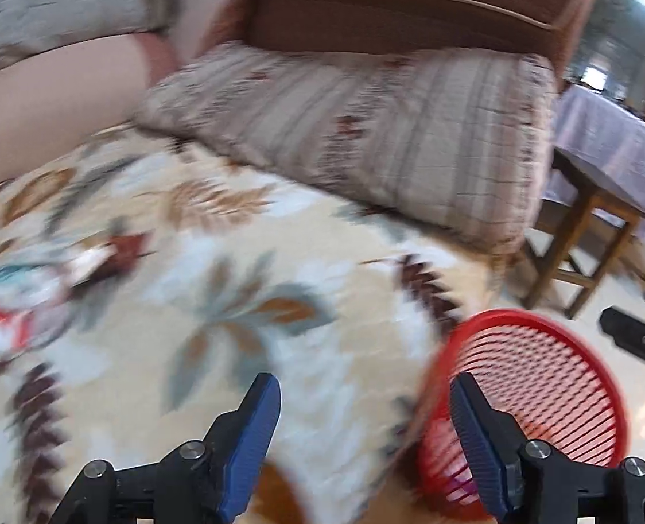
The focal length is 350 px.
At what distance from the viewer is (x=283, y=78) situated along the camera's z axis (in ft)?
1.980

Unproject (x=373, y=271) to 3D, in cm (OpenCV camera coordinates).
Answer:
(5.2, 1.0, 35.5)

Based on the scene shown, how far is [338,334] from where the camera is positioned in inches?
11.36

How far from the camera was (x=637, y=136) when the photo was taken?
1.025m

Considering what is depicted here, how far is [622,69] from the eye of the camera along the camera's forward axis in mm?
1909

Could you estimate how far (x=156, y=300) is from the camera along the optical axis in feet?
0.953

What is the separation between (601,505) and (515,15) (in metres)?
0.595

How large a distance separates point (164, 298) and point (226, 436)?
23.4 centimetres

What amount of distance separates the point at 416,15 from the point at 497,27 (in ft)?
0.528

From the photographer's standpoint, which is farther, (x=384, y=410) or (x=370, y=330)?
(x=370, y=330)

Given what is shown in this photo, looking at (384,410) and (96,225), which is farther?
(96,225)

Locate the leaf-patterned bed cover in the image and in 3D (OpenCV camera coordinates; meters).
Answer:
(230,274), at (-0.087, 0.011, 0.327)

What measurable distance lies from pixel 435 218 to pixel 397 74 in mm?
289

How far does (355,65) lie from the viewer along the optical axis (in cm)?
60.7

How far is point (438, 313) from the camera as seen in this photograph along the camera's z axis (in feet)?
1.101

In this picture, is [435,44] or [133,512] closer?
[133,512]

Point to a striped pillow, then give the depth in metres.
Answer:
(368, 136), 0.467 metres

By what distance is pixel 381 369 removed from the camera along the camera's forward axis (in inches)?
10.77

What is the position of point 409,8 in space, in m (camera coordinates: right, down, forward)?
(0.139, -0.467, 0.508)

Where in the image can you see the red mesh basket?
(540, 360)
